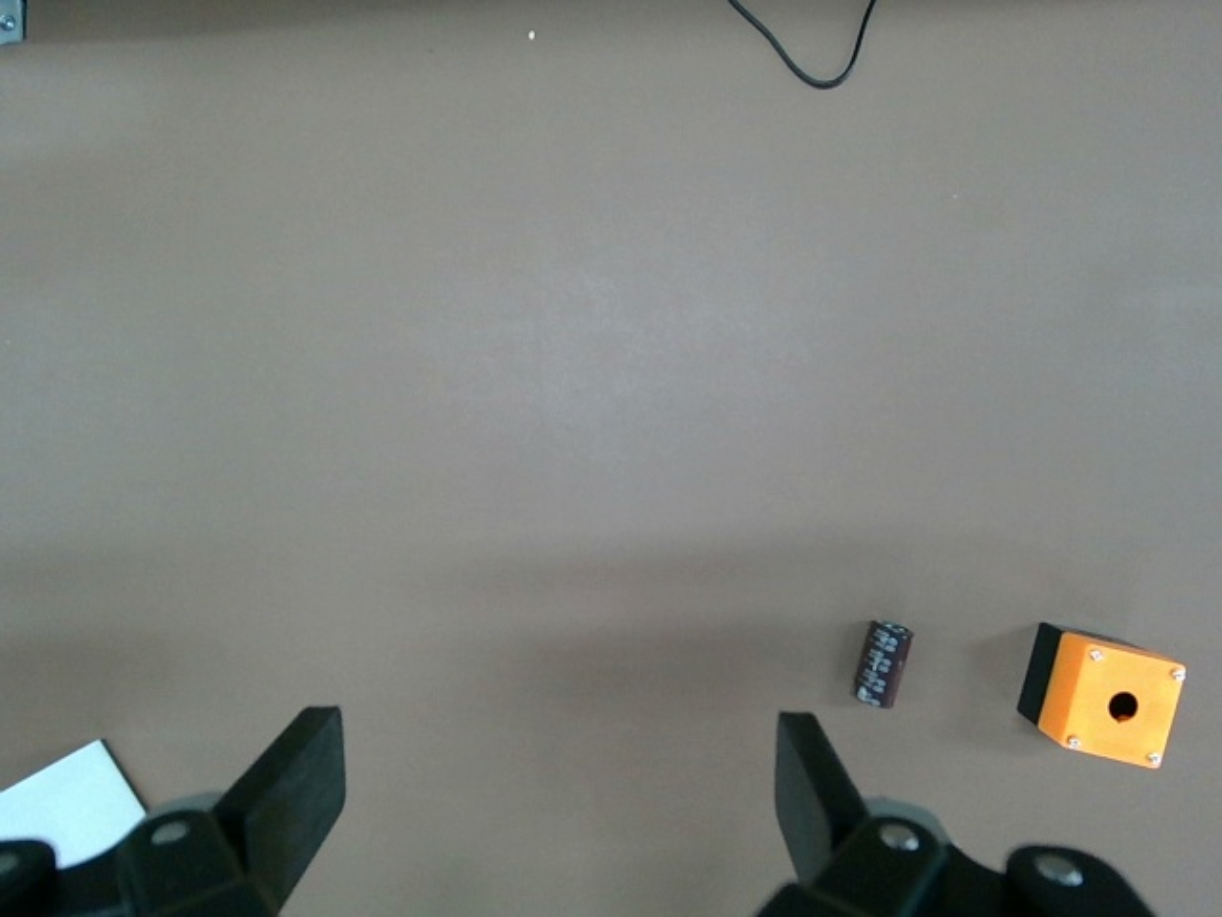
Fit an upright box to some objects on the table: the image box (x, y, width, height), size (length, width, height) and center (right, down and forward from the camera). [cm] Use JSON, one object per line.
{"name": "orange and black box", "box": [1018, 623, 168, 145], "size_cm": [8.3, 8.1, 6.3], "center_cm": [36.6, 17.3, 55.2]}
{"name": "black cylindrical capacitor", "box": [853, 621, 60, 88], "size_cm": [6.4, 2.9, 2.7], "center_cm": [21.0, 15.8, 57.5]}

